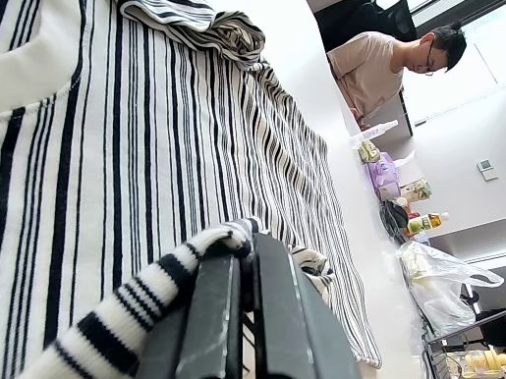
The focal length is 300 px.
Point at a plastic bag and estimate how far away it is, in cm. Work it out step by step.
Location: (436, 275)
Edges: (428, 319), (454, 257)
Span in the image = sqrt((454 - 428)^2 + (319 - 257)^2) = 67 px
Actual span ≈ 18.6 cm
Distance = focal length * actual span / span in the image = 300 * 18.6 / 67 = 83.3 cm
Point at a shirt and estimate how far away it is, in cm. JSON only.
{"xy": [361, 63], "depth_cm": 152.1}
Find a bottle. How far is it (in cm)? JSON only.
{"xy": [427, 221], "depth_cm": 111.0}
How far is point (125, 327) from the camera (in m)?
0.071
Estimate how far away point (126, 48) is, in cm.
16.3
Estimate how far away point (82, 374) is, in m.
0.071
